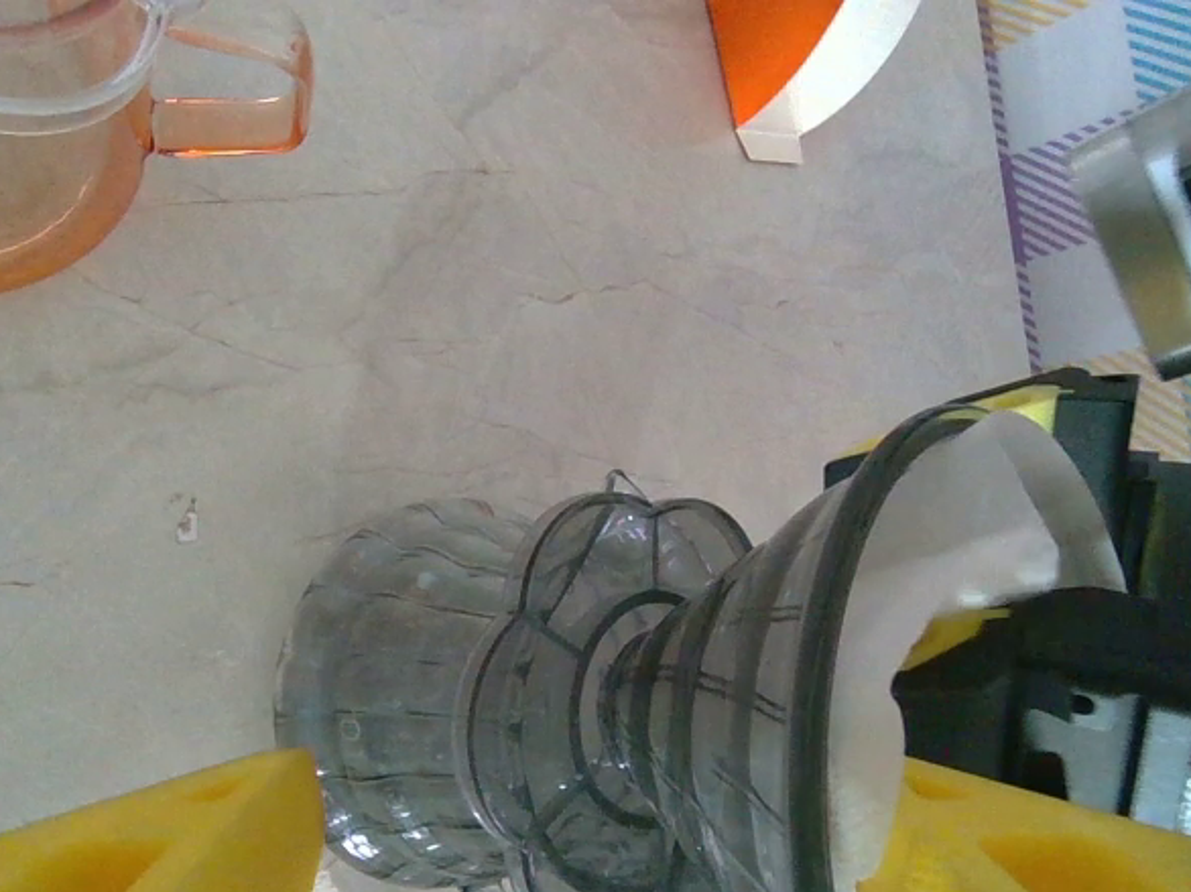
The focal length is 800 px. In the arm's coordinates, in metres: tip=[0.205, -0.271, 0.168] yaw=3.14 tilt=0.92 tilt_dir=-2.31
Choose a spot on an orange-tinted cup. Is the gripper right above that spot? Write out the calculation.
Orange-tinted cup: at (49, 122)
Going straight down, the gripper lands at: (181, 709)
Gap right in the image ≈ -0.052 m
Gap up in the image ≈ 0.095 m
Image right, in the arm's axes = (cos(yaw), sin(yaw)) = (cos(3.14), sin(3.14)) = (-1.000, 0.002)
Image up, in the arm's axes = (-sin(yaw), cos(yaw)) = (-0.002, -1.000)
Move = gap right * image right + gap up * image up = -0.052 * (-1.000, 0.002) + 0.095 * (-0.002, -1.000) = (0.052, -0.095) m
New position = tip + move = (0.205, -0.271) + (0.052, -0.095) = (0.257, -0.366) m
Distance to move = sqrt(0.052^2 + (-0.095)^2) = 0.108 m
Lined up (within 0.02 m)? 0.108 >= 0.02, so no
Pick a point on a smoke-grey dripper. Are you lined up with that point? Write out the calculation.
Smoke-grey dripper: at (728, 750)
Going straight down, the gripper lands at: (181, 709)
Gap right in the image ≈ 0.023 m
Gap up in the image ≈ 0.003 m
Image right, in the arm's axes = (cos(yaw), sin(yaw)) = (cos(3.14), sin(3.14)) = (-1.000, 0.002)
Image up, in the arm's axes = (-sin(yaw), cos(yaw)) = (-0.002, -1.000)
Move = gap right * image right + gap up * image up = 0.023 * (-1.000, 0.002) + 0.003 * (-0.002, -1.000) = (-0.023, -0.003) m
New position = tip + move = (0.205, -0.271) + (-0.023, -0.003) = (0.182, -0.274) m
Distance to move = sqrt((-0.023)^2 + (-0.003)^2) = 0.023 m
Lined up (within 0.02 m)? 0.023 >= 0.02, so no
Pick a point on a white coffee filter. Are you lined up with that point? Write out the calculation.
White coffee filter: at (962, 571)
Going straight down, the gripper lands at: (181, 709)
Gap right in the image ≈ 0.041 m
Gap up in the image ≈ 0.026 m
Image right, in the arm's axes = (cos(yaw), sin(yaw)) = (cos(3.14), sin(3.14)) = (-1.000, 0.002)
Image up, in the arm's axes = (-sin(yaw), cos(yaw)) = (-0.002, -1.000)
Move = gap right * image right + gap up * image up = 0.041 * (-1.000, 0.002) + 0.026 * (-0.002, -1.000) = (-0.041, -0.026) m
New position = tip + move = (0.205, -0.271) + (-0.041, -0.026) = (0.164, -0.297) m
Distance to move = sqrt((-0.041)^2 + (-0.026)^2) = 0.049 m
Lined up (within 0.02 m)? 0.049 >= 0.02, so no
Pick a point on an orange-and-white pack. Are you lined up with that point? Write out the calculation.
Orange-and-white pack: at (799, 51)
Going straight down, the gripper lands at: (181, 709)
Gap right in the image ≈ 0.218 m
Gap up in the image ≈ 0.269 m
Image right, in the arm's axes = (cos(yaw), sin(yaw)) = (cos(3.14), sin(3.14)) = (-1.000, 0.002)
Image up, in the arm's axes = (-sin(yaw), cos(yaw)) = (-0.002, -1.000)
Move = gap right * image right + gap up * image up = 0.218 * (-1.000, 0.002) + 0.269 * (-0.002, -1.000) = (-0.219, -0.269) m
New position = tip + move = (0.205, -0.271) + (-0.219, -0.269) = (-0.014, -0.540) m
Distance to move = sqrt((-0.219)^2 + (-0.269)^2) = 0.347 m
Lined up (within 0.02 m)? 0.347 >= 0.02, so no
